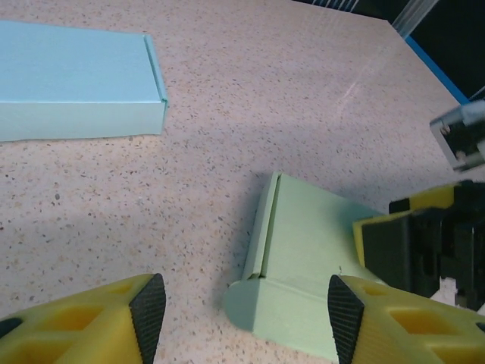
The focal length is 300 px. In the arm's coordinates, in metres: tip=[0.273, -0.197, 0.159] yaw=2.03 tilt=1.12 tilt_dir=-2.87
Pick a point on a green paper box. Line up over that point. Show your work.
Green paper box: pixel (303, 243)
Going straight down, the gripper lands at: (172, 343)
Gap right in the image ≈ 0.090 m
Gap up in the image ≈ 0.073 m
Image right, in the arm's axes = (cos(yaw), sin(yaw)) = (cos(2.03), sin(2.03)) = (-0.443, 0.896)
Image up, in the arm's axes = (-sin(yaw), cos(yaw)) = (-0.896, -0.443)
Move = gap right × image right + gap up × image up = 0.090 × (-0.443, 0.896) + 0.073 × (-0.896, -0.443) = (-0.105, 0.048) m
New position = tip + move = (0.273, -0.197) + (-0.105, 0.048) = (0.168, -0.149) m
Length of the move = √((-0.105)² + 0.048²) = 0.115 m
Lined up before the move (within 0.02 m)? 0.115 ≥ 0.02, so no
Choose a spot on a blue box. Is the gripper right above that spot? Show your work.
Blue box: pixel (76, 80)
Going straight down, the gripper lands at: (172, 343)
Gap right in the image ≈ -0.117 m
Gap up in the image ≈ 0.190 m
Image right, in the arm's axes = (cos(yaw), sin(yaw)) = (cos(2.03), sin(2.03)) = (-0.443, 0.896)
Image up, in the arm's axes = (-sin(yaw), cos(yaw)) = (-0.896, -0.443)
Move = gap right × image right + gap up × image up = -0.117 × (-0.443, 0.896) + 0.190 × (-0.896, -0.443) = (-0.118, -0.189) m
New position = tip + move = (0.273, -0.197) + (-0.118, -0.189) = (0.155, -0.386) m
Length of the move = √((-0.118)² + (-0.189)²) = 0.223 m
Lined up (within 0.02 m)? 0.223 ≥ 0.02, so no
